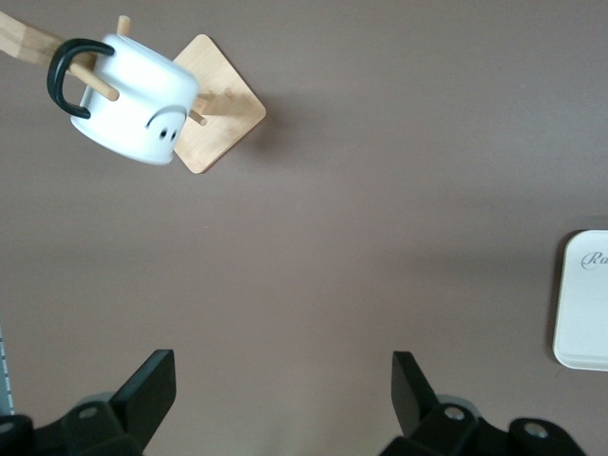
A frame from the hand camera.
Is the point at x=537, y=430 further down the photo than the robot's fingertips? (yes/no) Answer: yes
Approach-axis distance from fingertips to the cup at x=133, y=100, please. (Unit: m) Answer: 0.161
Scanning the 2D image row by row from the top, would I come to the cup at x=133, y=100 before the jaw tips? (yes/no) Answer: yes
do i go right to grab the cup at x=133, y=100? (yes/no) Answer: no
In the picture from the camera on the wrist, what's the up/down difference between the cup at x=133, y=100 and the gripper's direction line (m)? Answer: up 0.161
